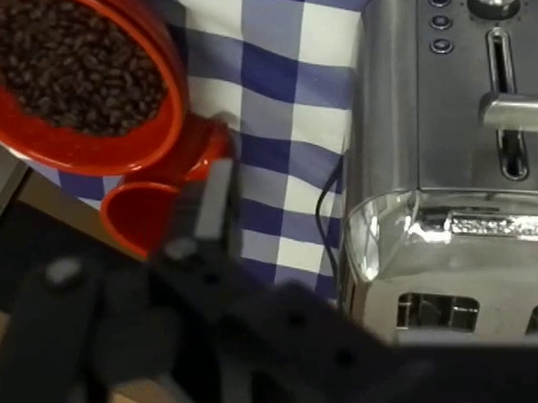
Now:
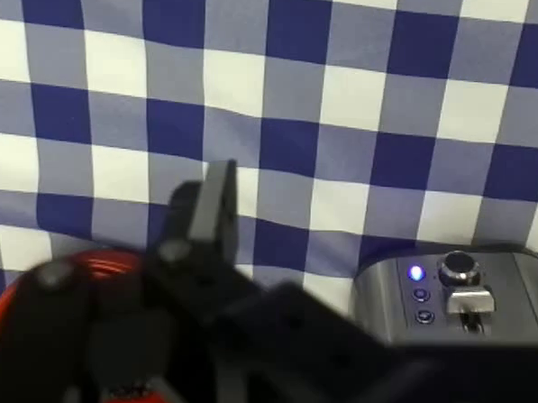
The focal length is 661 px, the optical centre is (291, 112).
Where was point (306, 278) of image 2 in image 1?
[308, 11]
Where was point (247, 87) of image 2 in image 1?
out of view
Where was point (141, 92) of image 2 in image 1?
out of view
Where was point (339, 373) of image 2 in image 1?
on the gripper
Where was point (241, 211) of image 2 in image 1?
out of view
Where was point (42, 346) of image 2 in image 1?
on the gripper
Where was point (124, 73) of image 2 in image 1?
out of view
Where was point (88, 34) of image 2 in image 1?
out of view
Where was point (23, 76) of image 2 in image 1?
out of view
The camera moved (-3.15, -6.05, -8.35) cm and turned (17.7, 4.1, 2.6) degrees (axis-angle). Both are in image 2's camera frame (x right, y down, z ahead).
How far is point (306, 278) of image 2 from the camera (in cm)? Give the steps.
Match in image 1: (308, 11)
Lens distortion: small
Corrected for the turn = (308, 11) rotated by (-17.7, -4.1, -2.6) degrees = (260, 217)
Shift in y = 217 - 278 = -61 px
Pixels from centre = 217 - 112 = 105 px
Depth = (focal length × move down - pixels from centre × move ahead) / shift = (661 × (-6.05) - 105 × (-8.35)) / (-61) = (-3999.05 - (-876.75)) / (-61) = -3122.3 / (-61) = 51.2 cm
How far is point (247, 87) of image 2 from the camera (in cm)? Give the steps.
Match in image 1: out of view, so can't triangulate
Estimated depth ≈ 44.8 cm
